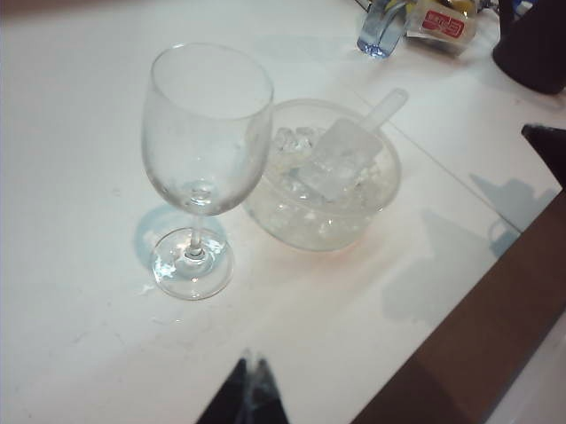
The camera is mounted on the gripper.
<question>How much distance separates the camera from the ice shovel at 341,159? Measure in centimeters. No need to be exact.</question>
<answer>42</answer>
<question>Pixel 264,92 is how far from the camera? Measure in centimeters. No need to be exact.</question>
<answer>24</answer>
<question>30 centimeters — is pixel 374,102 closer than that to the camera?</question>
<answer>no</answer>
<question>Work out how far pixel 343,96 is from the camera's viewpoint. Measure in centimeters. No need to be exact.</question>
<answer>58</answer>
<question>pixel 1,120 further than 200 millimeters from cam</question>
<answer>yes</answer>
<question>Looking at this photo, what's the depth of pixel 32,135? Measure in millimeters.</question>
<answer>412</answer>
